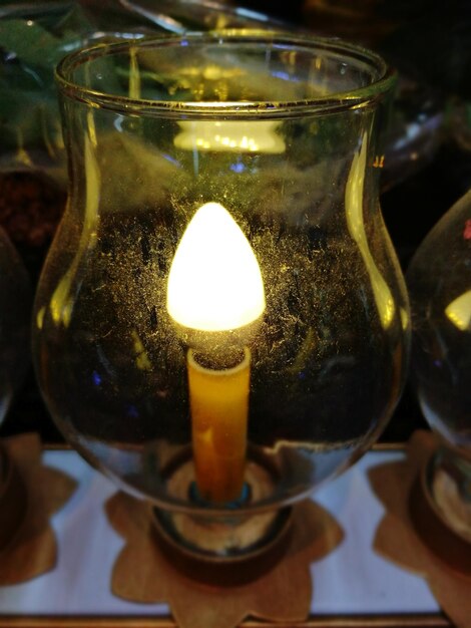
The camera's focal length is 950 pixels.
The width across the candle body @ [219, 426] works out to 19 millimeters.
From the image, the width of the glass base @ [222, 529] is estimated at 50 millimeters.
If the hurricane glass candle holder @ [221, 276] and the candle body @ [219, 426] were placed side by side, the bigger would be the hurricane glass candle holder.
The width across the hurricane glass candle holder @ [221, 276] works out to 119 millimeters.
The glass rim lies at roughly 268 millimeters from the camera.
